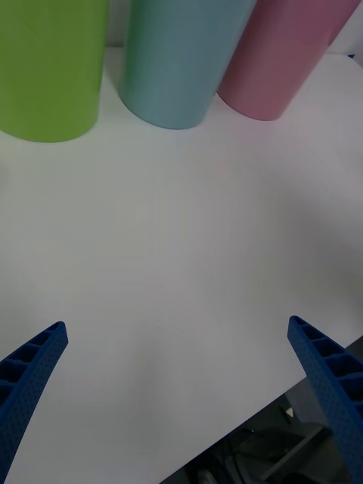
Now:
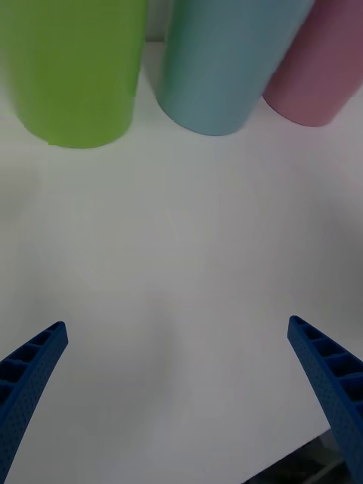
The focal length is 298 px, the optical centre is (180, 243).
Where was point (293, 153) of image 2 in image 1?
[249, 143]
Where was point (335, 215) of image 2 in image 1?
[290, 196]
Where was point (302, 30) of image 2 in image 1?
[248, 32]
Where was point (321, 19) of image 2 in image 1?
[263, 22]
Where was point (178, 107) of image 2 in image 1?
[140, 102]
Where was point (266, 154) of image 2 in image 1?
[225, 145]
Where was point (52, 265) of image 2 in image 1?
[28, 250]
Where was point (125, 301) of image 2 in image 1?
[102, 280]
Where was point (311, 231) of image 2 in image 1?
[269, 210]
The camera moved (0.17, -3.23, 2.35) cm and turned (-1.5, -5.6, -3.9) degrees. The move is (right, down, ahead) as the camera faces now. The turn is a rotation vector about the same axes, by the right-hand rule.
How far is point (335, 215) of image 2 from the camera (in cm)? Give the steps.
Same point in image 1: (290, 196)
Lens distortion: small
With the camera's turn undone = (290, 196) rotated by (1.5, 5.6, 3.9) degrees = (328, 195)
Disparity in y = 195 − 215 = -20 px
Pixels from centre = 195 − 243 = -48 px
Depth = (focal length × move down − pixels from centre × move ahead) / disparity = (298 × (-3.23) − (-48) × 2.35) / (-20) = (-962.54 − (-112.8)) / (-20) = -849.74 / (-20) = 42.5 cm
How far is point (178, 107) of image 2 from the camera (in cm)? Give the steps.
Same point in image 1: (140, 102)
Lens distortion: small
With the camera's turn undone = (140, 102) rotated by (1.5, 5.6, 3.9) degrees = (179, 92)
Disparity in y = 92 − 107 = -15 px
Pixels from centre = 92 − 243 = -151 px
Depth = (focal length × move down − pixels from centre × move ahead) / disparity = (298 × (-3.23) − (-151) × 2.35) / (-15) = (-962.54 − (-354.85)) / (-15) = -607.69 / (-15) = 40.5 cm
